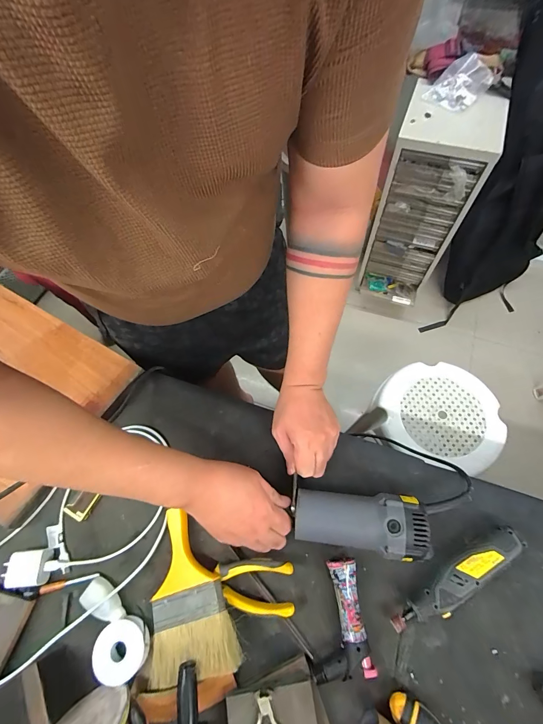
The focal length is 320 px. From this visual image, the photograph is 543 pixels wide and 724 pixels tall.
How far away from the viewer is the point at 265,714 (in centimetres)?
35.4

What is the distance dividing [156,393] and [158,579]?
27.5 cm

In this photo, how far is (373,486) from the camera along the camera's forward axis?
0.46 meters

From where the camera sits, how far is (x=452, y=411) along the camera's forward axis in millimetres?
841

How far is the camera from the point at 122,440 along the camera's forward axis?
0.34m

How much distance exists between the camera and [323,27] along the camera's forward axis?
7.26 inches

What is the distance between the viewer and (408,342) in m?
1.43

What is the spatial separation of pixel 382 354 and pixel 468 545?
107.2cm

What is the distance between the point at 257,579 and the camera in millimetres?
428

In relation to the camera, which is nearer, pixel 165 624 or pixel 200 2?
pixel 200 2

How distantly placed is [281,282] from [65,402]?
0.42 meters

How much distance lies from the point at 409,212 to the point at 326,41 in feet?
3.54

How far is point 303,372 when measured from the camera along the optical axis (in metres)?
0.45

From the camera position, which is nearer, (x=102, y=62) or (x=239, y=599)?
(x=102, y=62)

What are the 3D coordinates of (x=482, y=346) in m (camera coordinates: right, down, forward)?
(0.920, -0.070, 1.386)

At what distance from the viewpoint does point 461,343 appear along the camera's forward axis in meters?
1.41

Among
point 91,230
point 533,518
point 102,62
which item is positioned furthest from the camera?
point 533,518

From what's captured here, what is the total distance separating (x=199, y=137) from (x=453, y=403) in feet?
2.85

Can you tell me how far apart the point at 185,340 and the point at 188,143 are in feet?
1.33

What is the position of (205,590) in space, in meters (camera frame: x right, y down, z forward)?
(-0.083, 0.287, 0.400)

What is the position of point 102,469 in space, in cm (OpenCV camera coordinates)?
(-17.2, 11.0, 32.5)

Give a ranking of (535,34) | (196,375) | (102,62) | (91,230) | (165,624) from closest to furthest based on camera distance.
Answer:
(102,62), (91,230), (165,624), (196,375), (535,34)

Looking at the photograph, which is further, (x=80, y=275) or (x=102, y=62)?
(x=80, y=275)
